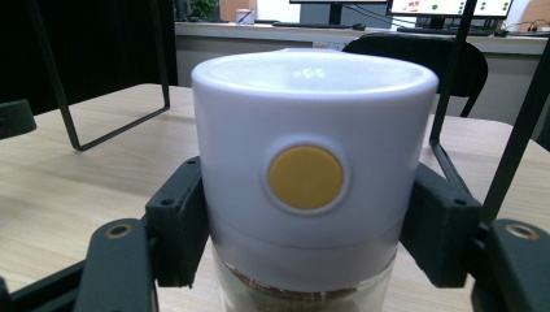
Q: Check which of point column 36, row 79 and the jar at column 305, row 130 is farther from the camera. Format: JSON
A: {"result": "point column 36, row 79"}
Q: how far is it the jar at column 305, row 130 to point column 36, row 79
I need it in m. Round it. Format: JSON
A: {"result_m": 1.60}
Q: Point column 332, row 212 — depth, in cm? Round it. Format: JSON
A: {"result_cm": 6}
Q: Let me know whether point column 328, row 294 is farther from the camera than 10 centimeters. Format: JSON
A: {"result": false}
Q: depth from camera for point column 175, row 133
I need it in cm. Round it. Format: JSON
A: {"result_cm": 43}
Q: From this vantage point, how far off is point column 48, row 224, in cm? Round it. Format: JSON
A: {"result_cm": 24}
